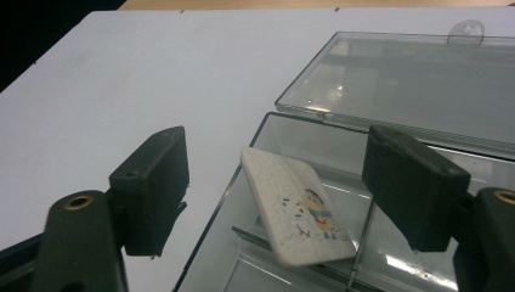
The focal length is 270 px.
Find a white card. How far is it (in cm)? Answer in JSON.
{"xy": [294, 206], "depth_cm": 11.8}
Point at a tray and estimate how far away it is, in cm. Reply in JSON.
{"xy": [292, 146], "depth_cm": 15.9}
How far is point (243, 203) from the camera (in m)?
0.137
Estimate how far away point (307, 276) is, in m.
0.134
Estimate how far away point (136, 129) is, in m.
0.236
